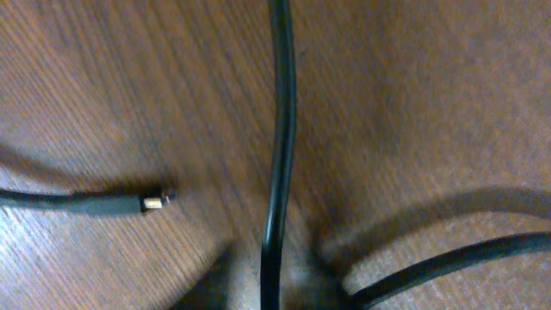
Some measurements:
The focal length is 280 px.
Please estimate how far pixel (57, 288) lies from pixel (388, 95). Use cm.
approximately 14.4 cm

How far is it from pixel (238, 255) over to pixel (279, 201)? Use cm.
approximately 2.6 cm

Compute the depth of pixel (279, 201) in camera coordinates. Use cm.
approximately 9.7 cm

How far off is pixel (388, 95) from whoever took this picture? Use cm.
approximately 9.4 cm

